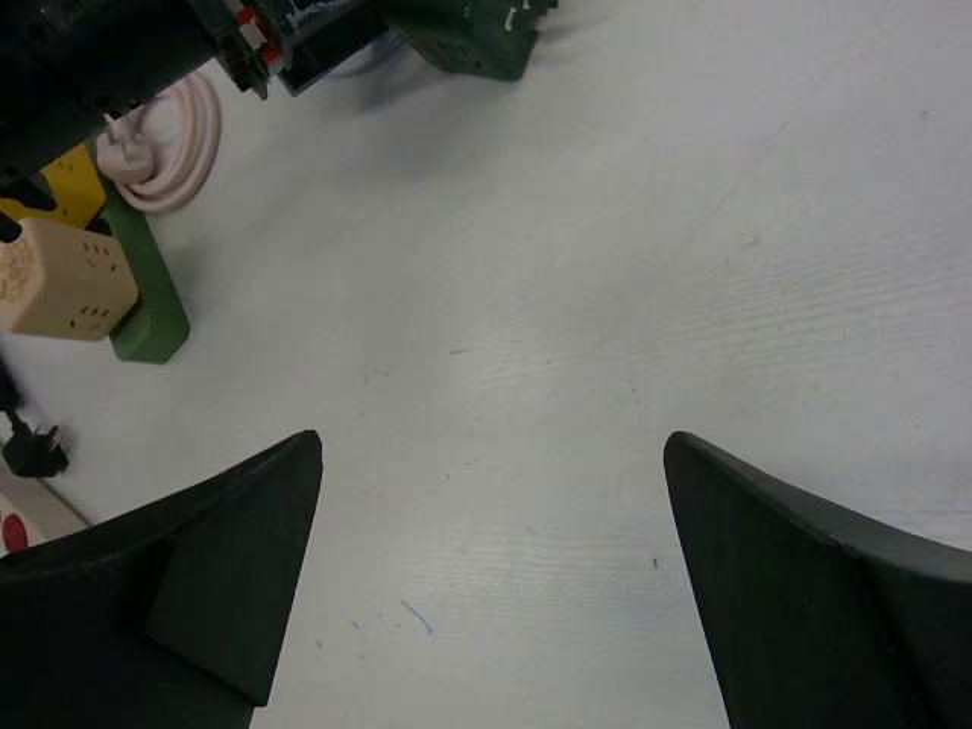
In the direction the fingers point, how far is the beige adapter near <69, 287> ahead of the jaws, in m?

Only counting the approach direction, the beige adapter near <69, 287> is forward of the fingertip plane by 0.184 m.

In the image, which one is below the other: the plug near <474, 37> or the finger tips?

The finger tips appear below the plug near <474, 37> in the image.

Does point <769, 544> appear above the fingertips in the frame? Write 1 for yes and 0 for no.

0.

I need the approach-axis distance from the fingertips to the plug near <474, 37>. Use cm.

The forward distance from the fingertips along the approach axis to the plug near <474, 37> is 20.4 cm.

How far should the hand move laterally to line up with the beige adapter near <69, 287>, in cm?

For the fingers to line up with the beige adapter near <69, 287>, the hand should shift 25.6 cm to the left.

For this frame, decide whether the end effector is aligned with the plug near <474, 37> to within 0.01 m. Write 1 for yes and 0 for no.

0

